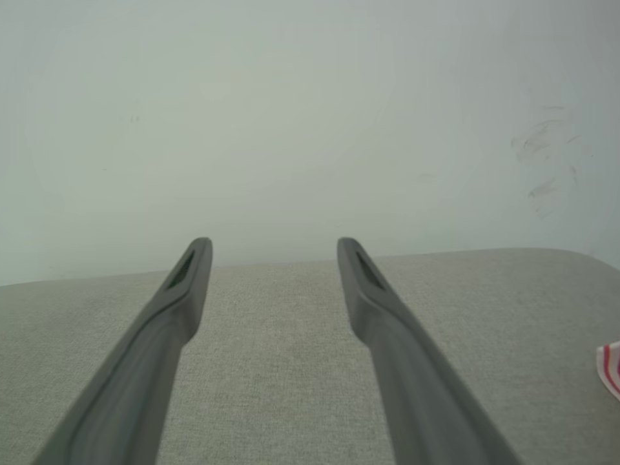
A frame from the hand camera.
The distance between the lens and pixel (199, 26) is 52.5 cm.
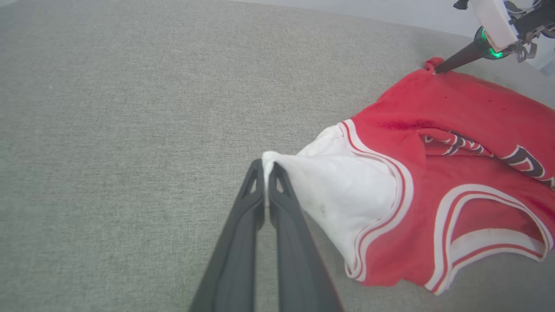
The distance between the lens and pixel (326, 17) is 35.5 cm.
